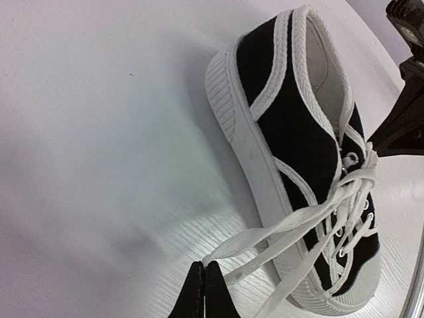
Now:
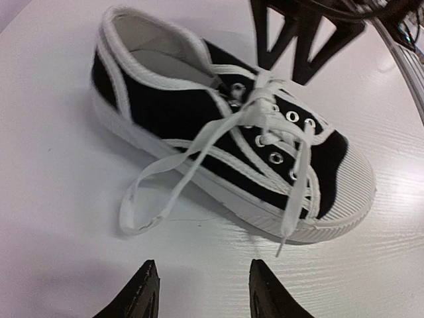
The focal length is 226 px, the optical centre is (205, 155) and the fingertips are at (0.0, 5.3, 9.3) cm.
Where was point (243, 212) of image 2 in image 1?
[282, 257]
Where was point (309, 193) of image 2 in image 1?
[342, 273]
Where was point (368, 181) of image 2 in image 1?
[372, 285]
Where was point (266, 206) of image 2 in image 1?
[308, 262]
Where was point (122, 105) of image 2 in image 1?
[261, 98]
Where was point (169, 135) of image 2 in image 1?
[283, 158]
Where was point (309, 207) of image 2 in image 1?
[335, 284]
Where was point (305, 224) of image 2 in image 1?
[321, 295]
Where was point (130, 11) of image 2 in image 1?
[318, 23]
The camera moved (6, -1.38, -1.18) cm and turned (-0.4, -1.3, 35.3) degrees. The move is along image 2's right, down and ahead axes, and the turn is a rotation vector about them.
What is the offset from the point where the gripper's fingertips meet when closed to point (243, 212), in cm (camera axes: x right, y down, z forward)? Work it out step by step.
Same point in image 1: (282, 257)
Lens distortion: too large to triangulate
Depth by eye: about 14.6 cm
Right of the camera = (x - centre x) * depth / focal length = (243 - 205) * 14.6 / 226 = 2.5 cm
Down from the camera = (y - centre y) * depth / focal length = (212 - 155) * 14.6 / 226 = 3.7 cm
Offset = (right, down, depth) - fingertips = (2.5, 3.7, 14.6) - (0.0, 5.3, 9.3) = (2.5, -1.6, 5.3) cm
Between the fingers? no
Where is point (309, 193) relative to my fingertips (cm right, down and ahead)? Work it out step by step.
Same point in image 1: (342, 273)
Lens distortion: too large to triangulate
Depth by eye: about 13.1 cm
Right of the camera: about 6.6 cm
Down from the camera: about 2.4 cm
Offset = (right, down, depth) - fingertips = (6.6, 2.4, 13.1) - (0.0, 5.3, 9.3) = (6.6, -2.9, 3.8) cm
Between the fingers? no
